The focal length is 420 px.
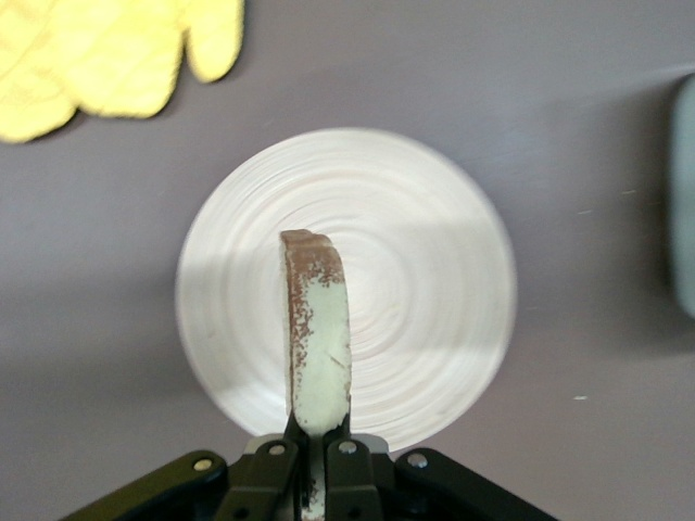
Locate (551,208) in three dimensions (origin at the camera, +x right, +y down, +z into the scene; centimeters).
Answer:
(20.0, -5.3, 41.6)

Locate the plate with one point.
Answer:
[434,293]

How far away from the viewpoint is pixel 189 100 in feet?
1.265

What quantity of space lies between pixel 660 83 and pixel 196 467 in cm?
50.7

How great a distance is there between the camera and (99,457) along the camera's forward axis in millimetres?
421

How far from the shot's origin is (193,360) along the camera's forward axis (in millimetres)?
417

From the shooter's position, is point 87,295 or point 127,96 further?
point 87,295

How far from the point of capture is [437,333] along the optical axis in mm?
402

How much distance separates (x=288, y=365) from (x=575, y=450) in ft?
1.432

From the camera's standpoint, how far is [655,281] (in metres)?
0.429

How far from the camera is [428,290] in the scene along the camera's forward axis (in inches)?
15.72

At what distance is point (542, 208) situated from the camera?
416mm

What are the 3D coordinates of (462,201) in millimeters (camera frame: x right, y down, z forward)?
(100, -55, 376)

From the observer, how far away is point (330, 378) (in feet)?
0.406

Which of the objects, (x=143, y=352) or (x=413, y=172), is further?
(x=143, y=352)

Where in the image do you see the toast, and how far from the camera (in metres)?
(318, 338), 0.121 metres

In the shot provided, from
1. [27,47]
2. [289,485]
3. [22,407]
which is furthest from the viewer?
[22,407]

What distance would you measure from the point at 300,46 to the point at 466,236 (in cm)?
23.3

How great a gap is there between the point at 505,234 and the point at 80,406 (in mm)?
455
